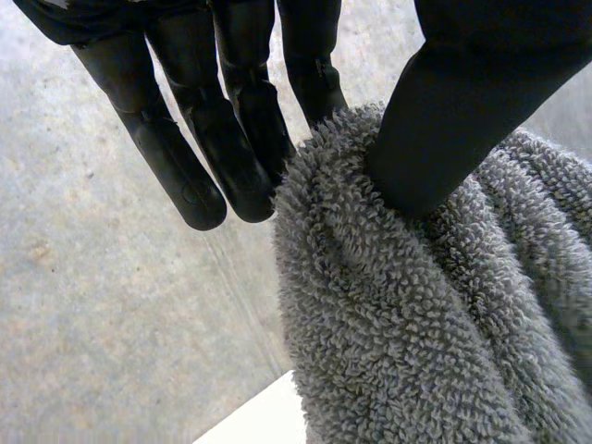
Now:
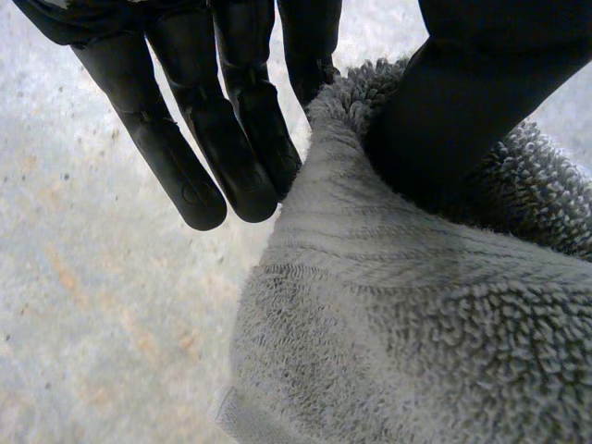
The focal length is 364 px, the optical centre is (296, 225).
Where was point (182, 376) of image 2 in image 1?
[29, 287]
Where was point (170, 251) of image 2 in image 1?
[30, 155]
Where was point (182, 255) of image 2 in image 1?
[45, 162]
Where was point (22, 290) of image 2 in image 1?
out of view
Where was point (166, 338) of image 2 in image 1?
[13, 246]
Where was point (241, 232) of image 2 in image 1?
[118, 150]
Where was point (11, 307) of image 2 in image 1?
out of view
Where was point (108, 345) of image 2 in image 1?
out of view
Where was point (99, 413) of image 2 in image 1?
out of view
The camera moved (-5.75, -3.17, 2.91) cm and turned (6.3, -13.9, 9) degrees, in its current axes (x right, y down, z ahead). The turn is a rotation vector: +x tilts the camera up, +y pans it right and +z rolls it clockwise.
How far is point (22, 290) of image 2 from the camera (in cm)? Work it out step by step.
Same point in image 1: out of view, so can't triangulate
Depth ≈ 55.3 cm
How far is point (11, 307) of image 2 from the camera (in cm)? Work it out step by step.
Same point in image 1: out of view, so can't triangulate
Depth ≈ 54.6 cm
